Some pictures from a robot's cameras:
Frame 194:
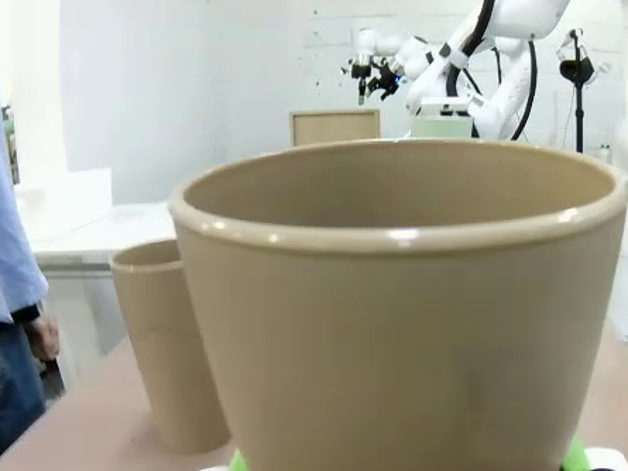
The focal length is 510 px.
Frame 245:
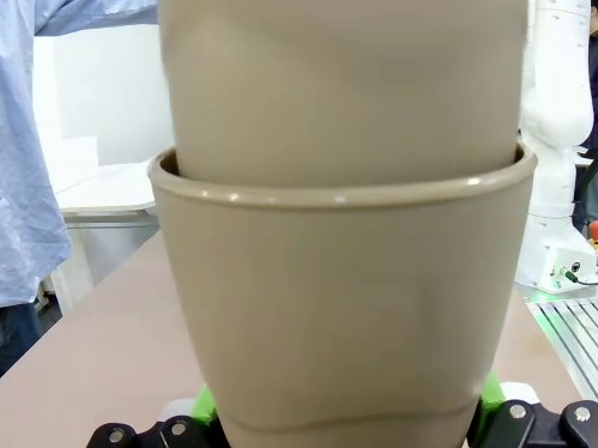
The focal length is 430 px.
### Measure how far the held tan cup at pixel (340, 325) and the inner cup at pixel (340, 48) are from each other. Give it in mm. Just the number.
42

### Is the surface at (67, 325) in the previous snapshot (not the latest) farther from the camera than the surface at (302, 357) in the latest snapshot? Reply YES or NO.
YES.

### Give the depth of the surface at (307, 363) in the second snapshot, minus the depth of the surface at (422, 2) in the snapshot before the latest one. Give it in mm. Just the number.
-3291

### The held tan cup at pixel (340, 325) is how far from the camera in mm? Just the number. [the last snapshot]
67

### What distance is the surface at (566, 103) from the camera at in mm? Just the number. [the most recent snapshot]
626

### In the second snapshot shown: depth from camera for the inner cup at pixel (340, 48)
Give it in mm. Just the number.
55

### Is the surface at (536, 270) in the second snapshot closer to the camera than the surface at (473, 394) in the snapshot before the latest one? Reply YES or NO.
NO.

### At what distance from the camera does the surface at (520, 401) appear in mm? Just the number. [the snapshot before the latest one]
65

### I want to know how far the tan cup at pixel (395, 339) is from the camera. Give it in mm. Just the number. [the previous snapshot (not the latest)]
59

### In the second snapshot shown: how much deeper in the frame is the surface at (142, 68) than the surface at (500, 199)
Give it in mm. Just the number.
2460

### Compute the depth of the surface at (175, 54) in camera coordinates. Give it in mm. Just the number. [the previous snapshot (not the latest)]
2880

